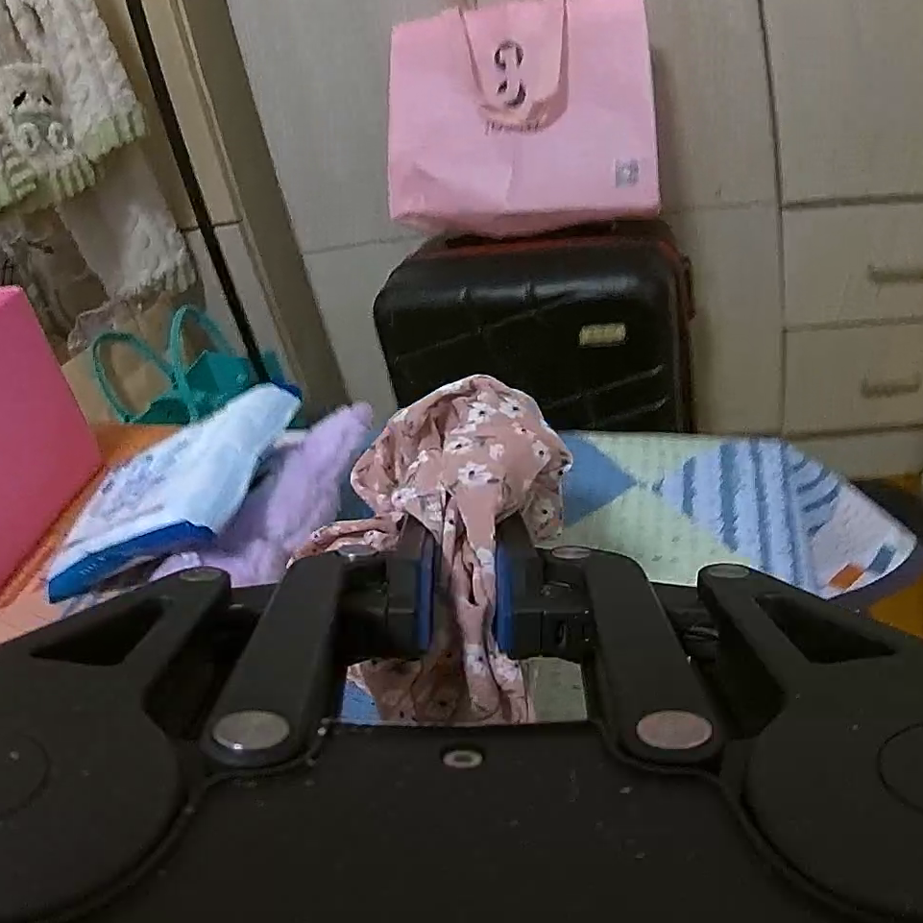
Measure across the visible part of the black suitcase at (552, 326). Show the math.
Physical size ~ 35.9 cm
Endpoints: (377, 328), (688, 326)
Size in the image = sqrt((688 - 377)**2 + (328 - 326)**2) = 311 px
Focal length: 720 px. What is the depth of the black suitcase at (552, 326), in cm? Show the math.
Depth = focal length * physical size / size in the image = 720 * 35.9 / 311 = 83.1 cm
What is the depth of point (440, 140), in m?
0.804
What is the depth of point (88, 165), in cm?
102.7
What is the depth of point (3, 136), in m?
0.879
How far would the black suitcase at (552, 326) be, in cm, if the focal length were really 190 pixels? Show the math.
Depth = focal length * physical size / size in the image = 190 * 35.9 / 311 = 21.9 cm
